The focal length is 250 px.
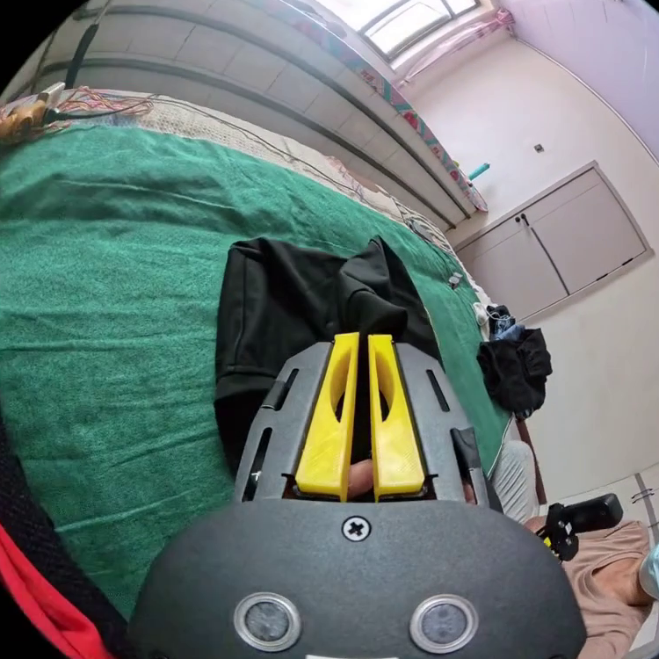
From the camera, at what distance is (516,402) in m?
0.731

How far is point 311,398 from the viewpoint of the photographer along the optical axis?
0.283 ft

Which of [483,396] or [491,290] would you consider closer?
[483,396]

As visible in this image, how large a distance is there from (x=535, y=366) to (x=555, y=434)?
213.7 centimetres

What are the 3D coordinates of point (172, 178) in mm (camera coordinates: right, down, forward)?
(-220, -204, 268)

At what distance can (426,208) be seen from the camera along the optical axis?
2.033m

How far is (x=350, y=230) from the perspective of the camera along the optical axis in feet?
1.673

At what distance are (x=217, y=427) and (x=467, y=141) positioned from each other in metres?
3.509

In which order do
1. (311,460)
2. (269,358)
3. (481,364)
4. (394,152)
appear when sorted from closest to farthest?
(311,460) → (269,358) → (481,364) → (394,152)

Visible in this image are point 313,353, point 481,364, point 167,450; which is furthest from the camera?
point 481,364

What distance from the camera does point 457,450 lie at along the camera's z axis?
6.4cm

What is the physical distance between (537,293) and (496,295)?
43.9 centimetres

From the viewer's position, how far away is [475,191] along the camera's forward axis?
2015 mm

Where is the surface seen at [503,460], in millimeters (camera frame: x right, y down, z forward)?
(508, 394, 551)

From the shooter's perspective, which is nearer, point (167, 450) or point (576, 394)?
point (167, 450)

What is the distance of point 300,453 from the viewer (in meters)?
0.070

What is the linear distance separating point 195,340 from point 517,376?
1.038 metres

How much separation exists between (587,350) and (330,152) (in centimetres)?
283.3

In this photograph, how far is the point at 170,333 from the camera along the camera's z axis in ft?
0.706

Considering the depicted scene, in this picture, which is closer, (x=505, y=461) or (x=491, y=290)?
(x=505, y=461)

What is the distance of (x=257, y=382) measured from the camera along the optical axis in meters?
0.222

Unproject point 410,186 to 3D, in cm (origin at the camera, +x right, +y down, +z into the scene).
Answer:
(61.3, -115.1, 171.7)

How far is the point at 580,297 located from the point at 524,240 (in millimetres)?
825
